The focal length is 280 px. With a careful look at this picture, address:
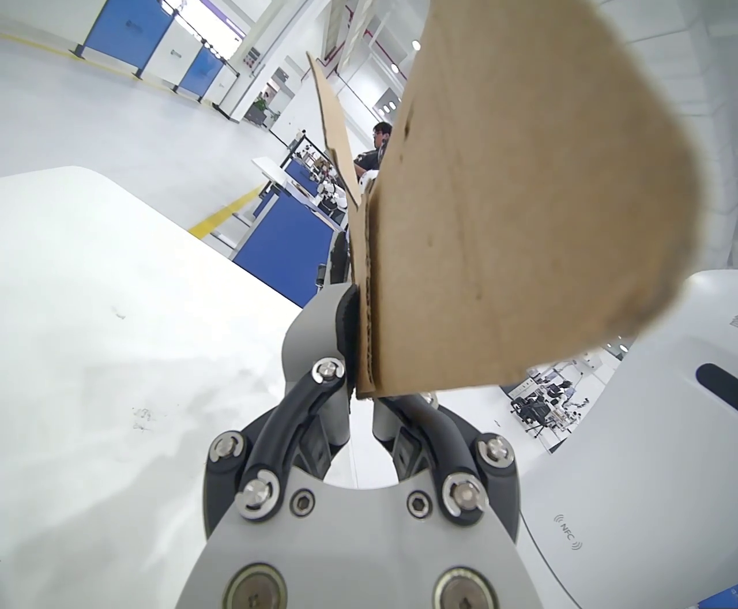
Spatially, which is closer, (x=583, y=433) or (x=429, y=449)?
(x=429, y=449)

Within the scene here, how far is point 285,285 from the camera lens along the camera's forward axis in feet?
3.703

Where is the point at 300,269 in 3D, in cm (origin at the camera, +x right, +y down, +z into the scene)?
(-23.6, -17.0, 111.9)

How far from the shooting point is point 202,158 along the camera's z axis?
3006 mm

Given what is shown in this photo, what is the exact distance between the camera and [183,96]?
13.661 ft

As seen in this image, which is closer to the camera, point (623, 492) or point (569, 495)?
point (623, 492)

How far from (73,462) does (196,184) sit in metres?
2.845

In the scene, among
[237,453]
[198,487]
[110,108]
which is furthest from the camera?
[110,108]

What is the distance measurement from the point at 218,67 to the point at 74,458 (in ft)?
20.590

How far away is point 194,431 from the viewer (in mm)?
285

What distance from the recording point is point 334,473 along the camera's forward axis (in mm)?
379

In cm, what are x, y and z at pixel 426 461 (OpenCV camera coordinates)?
(1.8, 4.0, 7.3)

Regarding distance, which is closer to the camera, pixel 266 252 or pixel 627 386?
pixel 627 386

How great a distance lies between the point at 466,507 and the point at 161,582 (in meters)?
0.263

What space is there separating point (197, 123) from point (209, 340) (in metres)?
4.894

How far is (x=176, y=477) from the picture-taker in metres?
0.242

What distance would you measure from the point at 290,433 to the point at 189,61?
5.798 m

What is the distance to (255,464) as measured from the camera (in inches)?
2.55

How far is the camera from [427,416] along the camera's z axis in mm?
81

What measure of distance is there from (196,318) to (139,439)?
0.196 m

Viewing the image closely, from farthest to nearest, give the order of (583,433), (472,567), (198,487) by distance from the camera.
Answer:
(583,433) → (198,487) → (472,567)

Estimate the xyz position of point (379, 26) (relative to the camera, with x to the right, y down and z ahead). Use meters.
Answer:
(0.457, -6.389, 5.802)

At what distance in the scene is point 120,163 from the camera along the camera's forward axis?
1767 millimetres
